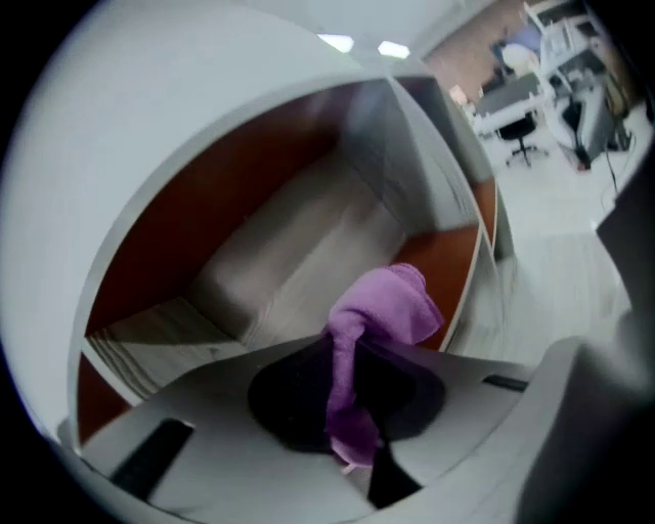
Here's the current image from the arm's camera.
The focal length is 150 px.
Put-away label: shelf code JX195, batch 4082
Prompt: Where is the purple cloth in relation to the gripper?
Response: In the gripper's grasp

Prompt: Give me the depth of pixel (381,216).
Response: Around 25.2 centimeters

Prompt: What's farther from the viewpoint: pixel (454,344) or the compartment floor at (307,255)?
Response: Pixel (454,344)

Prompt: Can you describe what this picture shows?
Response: A gripper holds a purple cloth in front of an open compartment with reddish-brown sides, with a chair and cluttered desks in the room behind.

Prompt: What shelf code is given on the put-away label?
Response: JX195

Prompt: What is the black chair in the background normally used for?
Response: It is normally used for sitting on.

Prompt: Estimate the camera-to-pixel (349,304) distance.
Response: Around 10.3 centimeters

